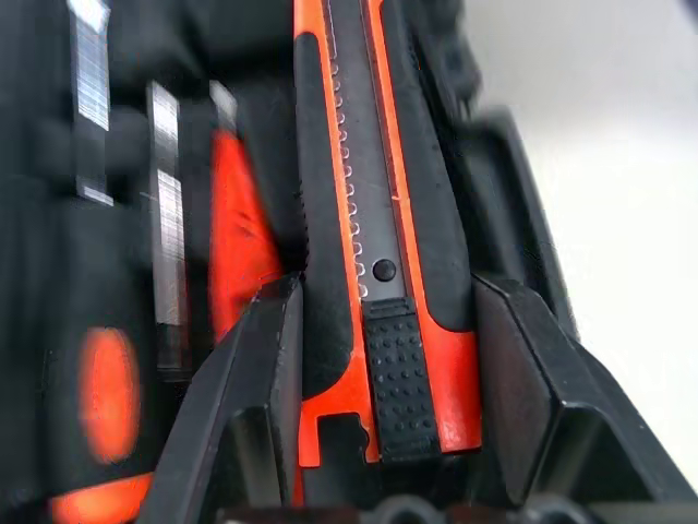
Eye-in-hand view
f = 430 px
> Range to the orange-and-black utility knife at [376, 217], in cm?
10.3
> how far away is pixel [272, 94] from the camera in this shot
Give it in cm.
12.4
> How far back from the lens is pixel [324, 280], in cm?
9.8
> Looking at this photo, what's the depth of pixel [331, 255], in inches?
3.9
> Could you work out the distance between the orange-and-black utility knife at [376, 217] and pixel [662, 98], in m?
0.124
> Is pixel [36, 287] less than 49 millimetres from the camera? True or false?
False.
